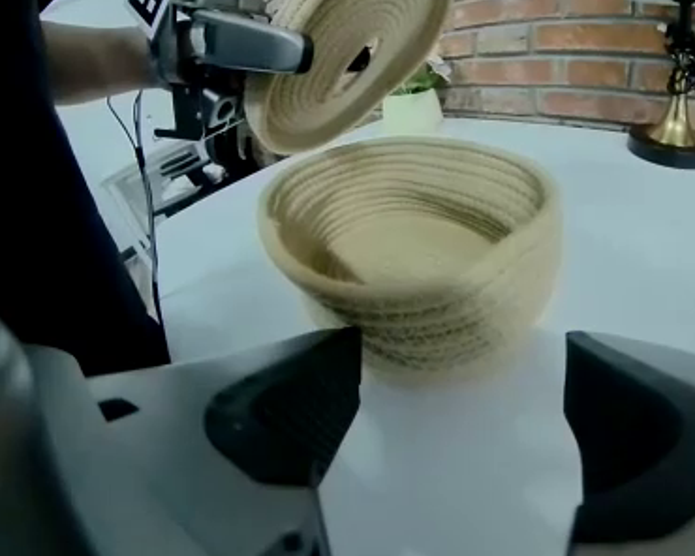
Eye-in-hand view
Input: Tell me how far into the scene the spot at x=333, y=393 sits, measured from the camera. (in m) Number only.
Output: 0.094
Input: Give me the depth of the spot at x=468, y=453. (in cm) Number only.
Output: 12.9
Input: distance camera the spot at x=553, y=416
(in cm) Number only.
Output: 11.9
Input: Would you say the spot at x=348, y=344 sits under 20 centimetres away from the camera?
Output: Yes.
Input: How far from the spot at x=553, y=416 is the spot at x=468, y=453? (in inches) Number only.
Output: 1.8
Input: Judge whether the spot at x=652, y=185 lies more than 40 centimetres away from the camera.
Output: No.
